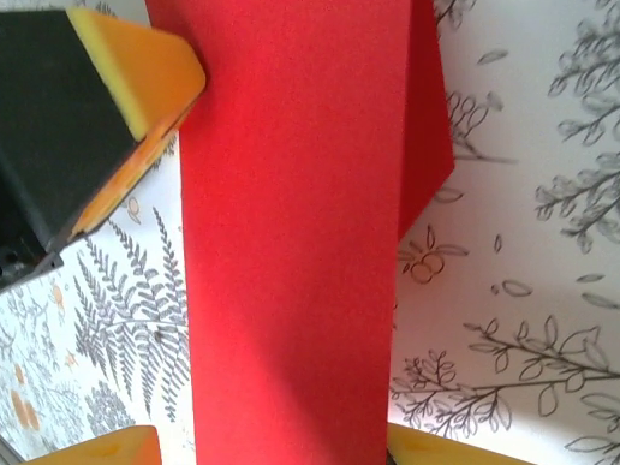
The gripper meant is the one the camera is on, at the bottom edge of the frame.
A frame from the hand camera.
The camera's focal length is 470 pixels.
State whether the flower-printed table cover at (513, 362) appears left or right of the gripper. right
